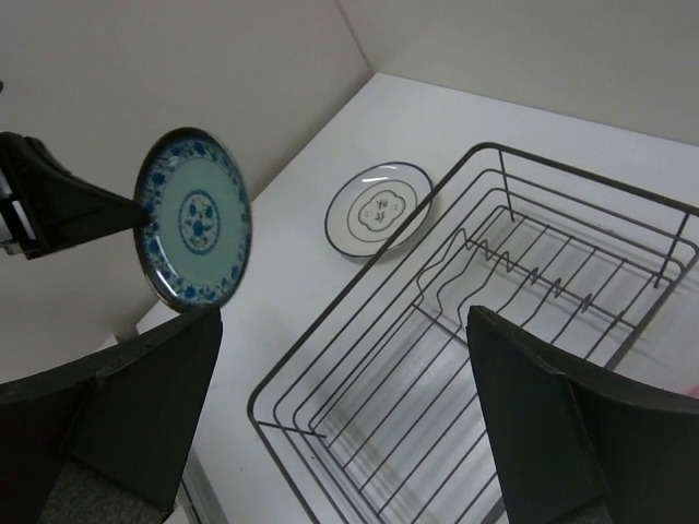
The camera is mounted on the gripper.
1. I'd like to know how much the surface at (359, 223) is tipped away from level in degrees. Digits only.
0
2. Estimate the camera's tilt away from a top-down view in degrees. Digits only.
43
